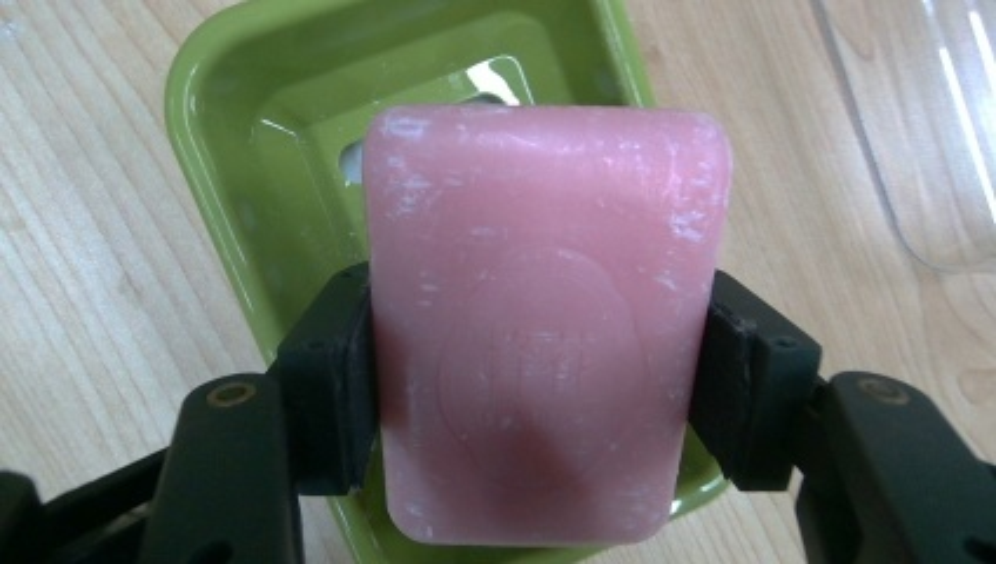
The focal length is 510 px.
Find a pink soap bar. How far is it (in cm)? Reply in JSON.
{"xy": [548, 207], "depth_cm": 5.8}
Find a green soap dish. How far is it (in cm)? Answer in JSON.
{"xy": [287, 71], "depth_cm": 10.7}
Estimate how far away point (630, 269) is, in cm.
6.0
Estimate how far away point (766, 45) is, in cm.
14.6
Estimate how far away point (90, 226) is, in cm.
12.8
